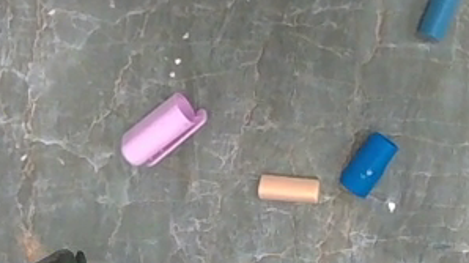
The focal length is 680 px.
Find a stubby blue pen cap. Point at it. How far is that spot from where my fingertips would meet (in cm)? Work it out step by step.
Where the fingertips would meet: at (281, 260), depth: about 14.9 cm
Stubby blue pen cap: at (370, 161), depth: about 33.1 cm
Forward = object depth - fingertip depth = 33.1 - 14.9 = 18.2 cm
Right of the fingertips: about 4.1 cm
Down from the fingertips: about -2.5 cm
Total distance = sqrt(forward^2 + right^2 + down^2) = sqrt(18.2^2 + 4.1^2 + (-2.5)^2) = 18.8 cm
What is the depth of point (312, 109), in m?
0.34
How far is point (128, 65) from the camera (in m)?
0.35
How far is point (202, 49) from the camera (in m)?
0.35
